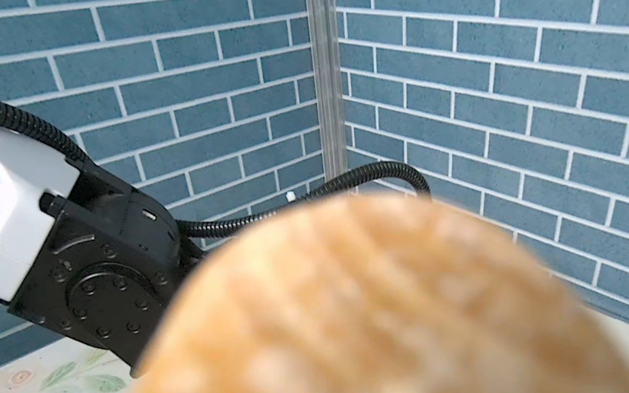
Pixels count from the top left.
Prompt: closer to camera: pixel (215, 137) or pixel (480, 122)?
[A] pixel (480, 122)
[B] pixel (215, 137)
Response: A

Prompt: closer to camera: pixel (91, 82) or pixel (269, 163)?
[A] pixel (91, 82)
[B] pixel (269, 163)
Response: A

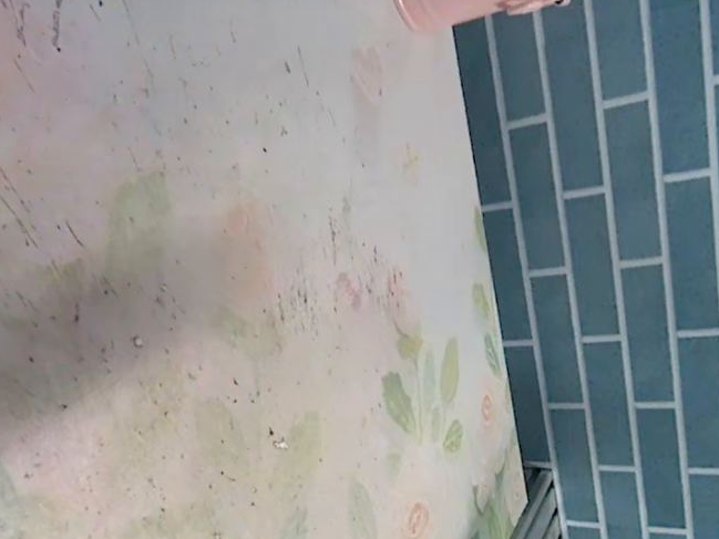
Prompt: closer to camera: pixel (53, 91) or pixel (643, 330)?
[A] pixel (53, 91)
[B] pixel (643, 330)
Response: A

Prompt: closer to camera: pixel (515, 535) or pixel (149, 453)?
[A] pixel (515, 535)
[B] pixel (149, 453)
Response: B

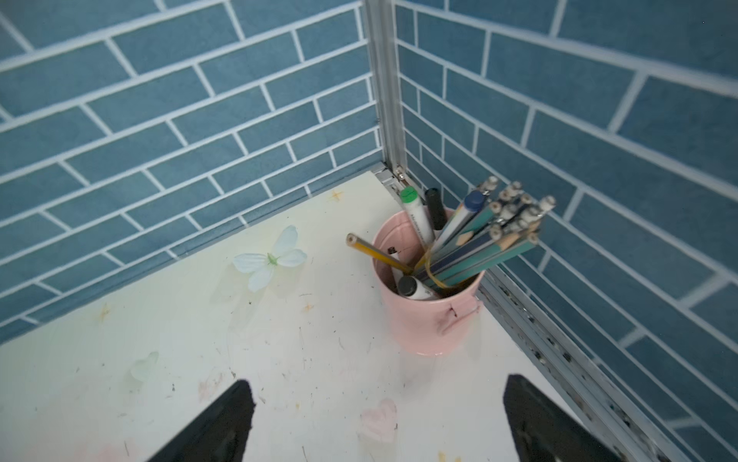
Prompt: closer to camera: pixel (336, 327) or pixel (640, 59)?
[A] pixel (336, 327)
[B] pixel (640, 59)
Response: B

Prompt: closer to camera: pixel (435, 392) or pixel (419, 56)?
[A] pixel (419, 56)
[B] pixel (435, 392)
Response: B

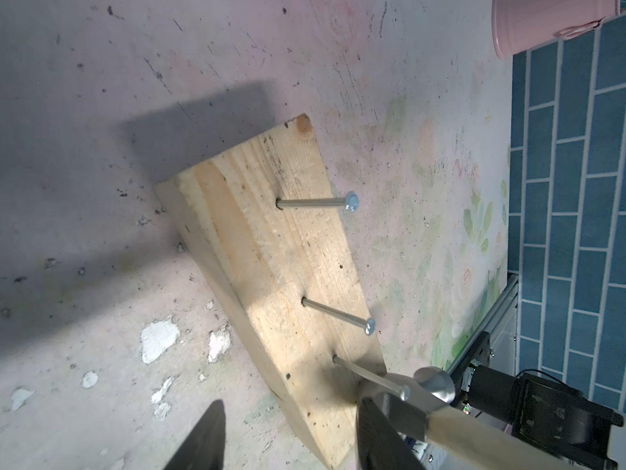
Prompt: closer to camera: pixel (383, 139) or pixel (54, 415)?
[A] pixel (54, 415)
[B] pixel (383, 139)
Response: A

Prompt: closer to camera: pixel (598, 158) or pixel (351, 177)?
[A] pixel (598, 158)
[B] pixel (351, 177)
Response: B

